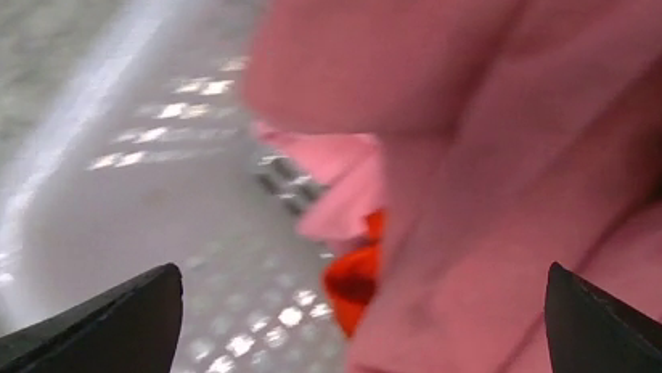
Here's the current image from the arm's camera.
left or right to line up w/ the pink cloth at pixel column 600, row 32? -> right
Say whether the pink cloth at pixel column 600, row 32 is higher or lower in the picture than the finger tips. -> higher
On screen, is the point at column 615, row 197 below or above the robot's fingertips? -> above
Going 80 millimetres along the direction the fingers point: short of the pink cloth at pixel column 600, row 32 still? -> no
